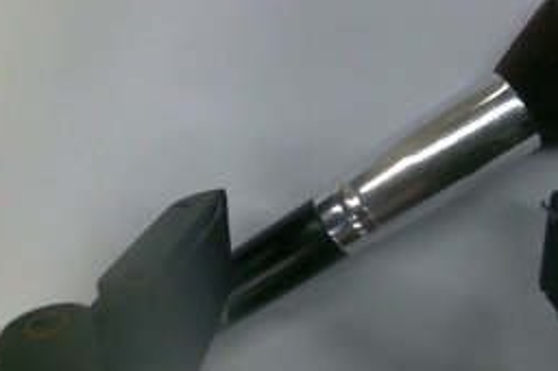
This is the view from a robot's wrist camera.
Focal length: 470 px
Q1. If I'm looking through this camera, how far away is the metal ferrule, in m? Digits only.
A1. 0.104

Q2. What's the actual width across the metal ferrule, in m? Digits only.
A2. 0.018

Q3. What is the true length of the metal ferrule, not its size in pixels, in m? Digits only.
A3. 0.052

